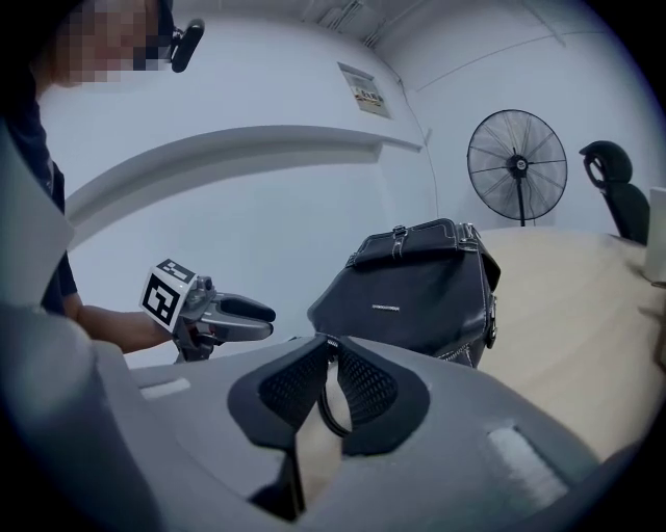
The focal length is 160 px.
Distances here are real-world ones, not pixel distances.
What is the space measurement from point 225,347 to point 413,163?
6.478ft

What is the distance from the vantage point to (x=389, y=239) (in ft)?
0.930

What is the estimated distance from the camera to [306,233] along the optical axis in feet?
2.760

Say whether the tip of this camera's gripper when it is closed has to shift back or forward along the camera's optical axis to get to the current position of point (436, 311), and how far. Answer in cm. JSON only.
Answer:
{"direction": "forward", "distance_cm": 3.7}

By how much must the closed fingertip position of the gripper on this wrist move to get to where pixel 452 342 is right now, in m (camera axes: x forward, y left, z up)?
(0.003, -0.113, -0.021)

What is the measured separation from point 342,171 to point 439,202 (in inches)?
40.24

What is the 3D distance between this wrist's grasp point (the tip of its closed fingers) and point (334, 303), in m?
0.131

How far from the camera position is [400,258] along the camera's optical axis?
0.242m

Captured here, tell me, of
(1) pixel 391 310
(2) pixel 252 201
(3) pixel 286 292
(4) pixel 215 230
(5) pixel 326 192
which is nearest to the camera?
(1) pixel 391 310

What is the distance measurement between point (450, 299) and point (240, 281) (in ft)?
2.492

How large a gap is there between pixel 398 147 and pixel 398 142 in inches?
1.52

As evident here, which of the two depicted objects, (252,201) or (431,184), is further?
(431,184)

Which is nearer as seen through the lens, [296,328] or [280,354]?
[280,354]

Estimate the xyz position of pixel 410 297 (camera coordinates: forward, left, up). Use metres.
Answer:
(0.181, -0.097, -0.048)

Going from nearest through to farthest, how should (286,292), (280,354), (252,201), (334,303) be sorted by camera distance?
(280,354) → (334,303) → (252,201) → (286,292)

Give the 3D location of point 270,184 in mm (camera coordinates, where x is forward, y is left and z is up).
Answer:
(720, 317, 382)

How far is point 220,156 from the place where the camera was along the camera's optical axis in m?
0.572

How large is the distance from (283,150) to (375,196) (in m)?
0.718

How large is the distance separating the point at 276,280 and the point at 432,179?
1.608 m

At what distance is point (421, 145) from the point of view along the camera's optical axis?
122.7 centimetres

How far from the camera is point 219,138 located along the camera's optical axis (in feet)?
1.579

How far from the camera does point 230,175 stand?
61.2cm

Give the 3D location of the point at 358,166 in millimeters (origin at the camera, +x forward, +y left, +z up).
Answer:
(1031, -187, 674)

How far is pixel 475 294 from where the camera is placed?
12.6cm

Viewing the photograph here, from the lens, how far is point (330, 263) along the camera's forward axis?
0.930 meters

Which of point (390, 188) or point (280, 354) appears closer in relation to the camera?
point (280, 354)

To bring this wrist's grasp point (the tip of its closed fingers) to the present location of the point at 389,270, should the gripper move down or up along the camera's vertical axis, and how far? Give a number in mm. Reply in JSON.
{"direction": "up", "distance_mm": 35}
